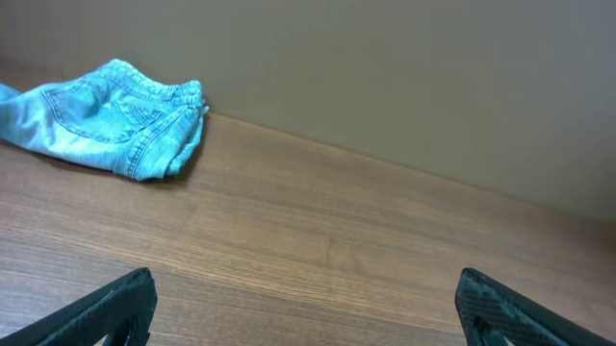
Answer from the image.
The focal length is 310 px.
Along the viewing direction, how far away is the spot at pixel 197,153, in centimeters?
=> ~46 cm
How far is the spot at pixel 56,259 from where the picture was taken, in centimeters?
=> ~26 cm
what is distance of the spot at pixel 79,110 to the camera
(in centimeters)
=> ~40 cm
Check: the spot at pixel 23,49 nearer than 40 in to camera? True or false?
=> True
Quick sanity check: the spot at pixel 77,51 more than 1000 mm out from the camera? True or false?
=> False
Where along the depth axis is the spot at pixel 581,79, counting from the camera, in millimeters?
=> ~544 mm
